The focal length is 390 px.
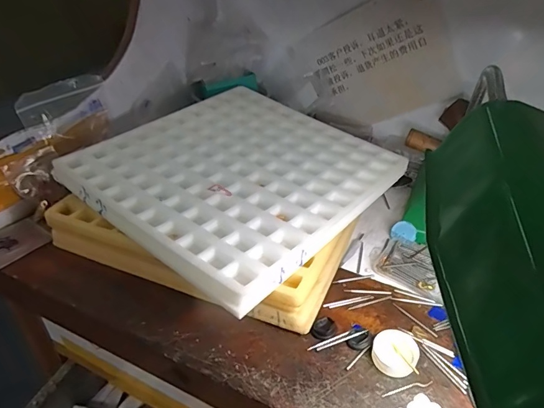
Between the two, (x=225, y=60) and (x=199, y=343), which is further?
(x=225, y=60)

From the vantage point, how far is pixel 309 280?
1.010ft

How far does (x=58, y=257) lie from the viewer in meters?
0.38

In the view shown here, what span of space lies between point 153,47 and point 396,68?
31.2cm

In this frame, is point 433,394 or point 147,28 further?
point 147,28

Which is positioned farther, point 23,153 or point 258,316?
point 23,153

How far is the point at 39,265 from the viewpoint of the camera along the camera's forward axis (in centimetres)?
37.3

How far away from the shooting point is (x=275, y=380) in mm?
275

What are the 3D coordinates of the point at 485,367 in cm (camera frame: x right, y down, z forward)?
(7.5, 5.8, 13.3)

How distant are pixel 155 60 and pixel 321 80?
224mm

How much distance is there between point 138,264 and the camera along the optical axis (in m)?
0.35

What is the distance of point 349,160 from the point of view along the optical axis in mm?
421

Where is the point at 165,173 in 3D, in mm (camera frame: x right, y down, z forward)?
(-103, -30, 392)

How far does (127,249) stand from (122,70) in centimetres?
24.2

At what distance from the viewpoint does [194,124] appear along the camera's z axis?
18.34 inches

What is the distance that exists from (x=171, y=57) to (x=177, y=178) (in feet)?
0.78

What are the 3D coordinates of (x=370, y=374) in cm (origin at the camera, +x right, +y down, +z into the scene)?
(7.1, 12.2, 27.7)

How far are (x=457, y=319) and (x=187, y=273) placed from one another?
19.3 cm

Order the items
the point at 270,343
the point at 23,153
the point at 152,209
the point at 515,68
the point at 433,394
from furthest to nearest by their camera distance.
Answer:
the point at 515,68 > the point at 23,153 > the point at 152,209 > the point at 270,343 > the point at 433,394

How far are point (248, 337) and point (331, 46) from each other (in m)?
0.41

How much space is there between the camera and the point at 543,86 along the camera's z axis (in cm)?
44.6

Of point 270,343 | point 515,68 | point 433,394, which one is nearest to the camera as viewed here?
point 433,394

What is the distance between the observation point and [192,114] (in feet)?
1.58
